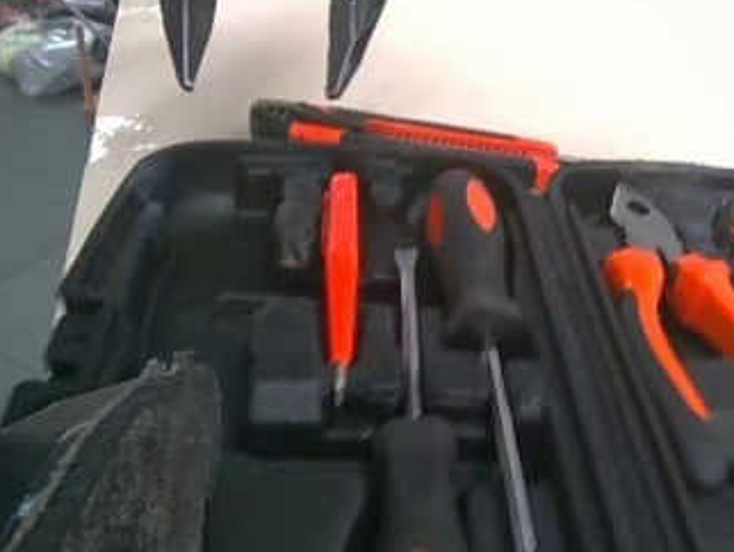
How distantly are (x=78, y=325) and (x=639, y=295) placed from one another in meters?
0.16

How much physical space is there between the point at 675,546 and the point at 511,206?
0.15 metres

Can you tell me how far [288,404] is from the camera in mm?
238

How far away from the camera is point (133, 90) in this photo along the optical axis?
1.457 ft

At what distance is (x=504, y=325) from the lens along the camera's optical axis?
26.1cm

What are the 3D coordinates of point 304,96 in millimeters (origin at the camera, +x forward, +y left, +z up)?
(454, 30, 89)

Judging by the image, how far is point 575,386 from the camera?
23.8cm

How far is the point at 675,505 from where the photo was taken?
20.3 centimetres

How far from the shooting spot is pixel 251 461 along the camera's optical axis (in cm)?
23.5

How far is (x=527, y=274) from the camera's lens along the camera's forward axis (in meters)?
0.28

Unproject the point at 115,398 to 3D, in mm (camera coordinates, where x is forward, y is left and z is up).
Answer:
(81, 22, -11)

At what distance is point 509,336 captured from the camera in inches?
10.30

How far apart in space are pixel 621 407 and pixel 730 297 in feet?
0.24

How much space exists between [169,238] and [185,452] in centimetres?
22.3

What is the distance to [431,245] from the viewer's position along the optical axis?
0.30m

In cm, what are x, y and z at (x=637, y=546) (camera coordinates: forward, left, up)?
(19.7, -6.1, -6.2)
